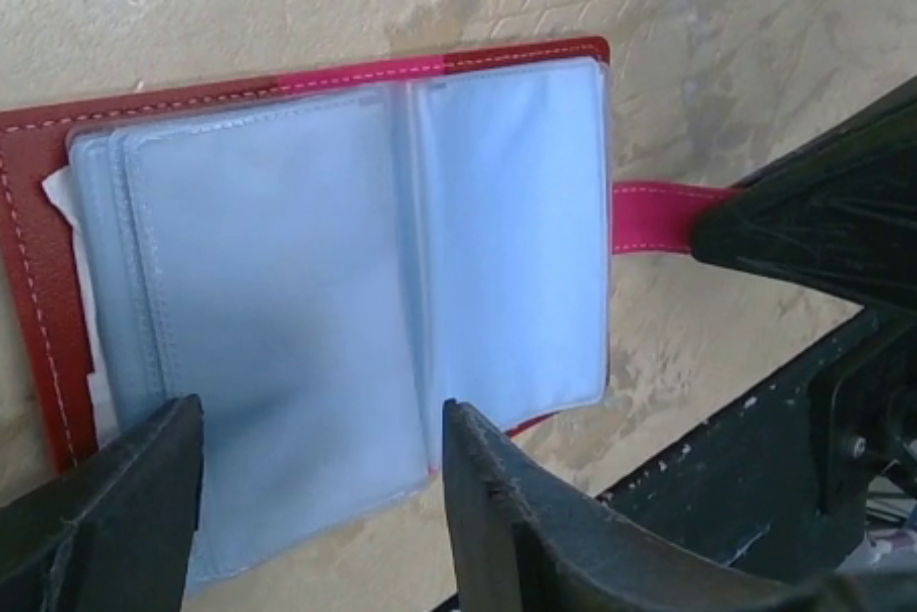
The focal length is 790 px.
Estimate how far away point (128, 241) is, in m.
0.139
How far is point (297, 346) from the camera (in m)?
0.163
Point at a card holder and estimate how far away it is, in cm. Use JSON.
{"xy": [330, 265], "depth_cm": 16.4}
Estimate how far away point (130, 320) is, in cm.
14.3
